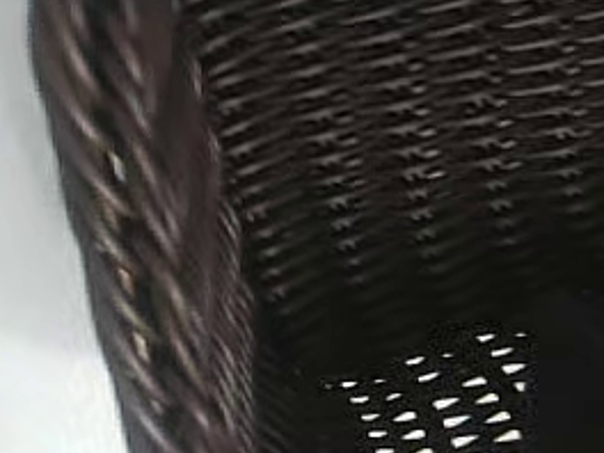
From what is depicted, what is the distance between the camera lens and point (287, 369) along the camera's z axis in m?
0.30

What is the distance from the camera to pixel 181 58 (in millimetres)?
253

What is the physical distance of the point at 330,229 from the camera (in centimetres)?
29.5

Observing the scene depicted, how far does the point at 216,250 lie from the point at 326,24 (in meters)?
0.06

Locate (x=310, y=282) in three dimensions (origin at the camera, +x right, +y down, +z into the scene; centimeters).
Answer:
(0.2, 1.4, 29.9)

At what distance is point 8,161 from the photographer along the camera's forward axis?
27.7 cm

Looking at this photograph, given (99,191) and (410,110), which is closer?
(99,191)

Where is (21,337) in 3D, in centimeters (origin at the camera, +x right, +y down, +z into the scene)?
(-7.0, 2.8, 29.4)

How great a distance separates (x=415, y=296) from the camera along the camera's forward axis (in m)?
0.31

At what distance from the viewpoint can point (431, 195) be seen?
0.30 m

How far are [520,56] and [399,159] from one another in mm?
40

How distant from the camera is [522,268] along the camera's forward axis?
1.030ft

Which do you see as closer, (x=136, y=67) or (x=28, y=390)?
(x=136, y=67)

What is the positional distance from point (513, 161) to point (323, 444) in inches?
3.36

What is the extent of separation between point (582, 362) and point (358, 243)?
0.19 meters

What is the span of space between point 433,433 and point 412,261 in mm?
42

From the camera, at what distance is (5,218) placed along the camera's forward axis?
282 mm

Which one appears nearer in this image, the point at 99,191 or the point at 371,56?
the point at 99,191

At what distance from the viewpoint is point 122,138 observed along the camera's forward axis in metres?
0.17

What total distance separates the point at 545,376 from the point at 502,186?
18.8cm

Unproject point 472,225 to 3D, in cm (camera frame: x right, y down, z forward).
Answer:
(4.3, -0.1, 30.5)
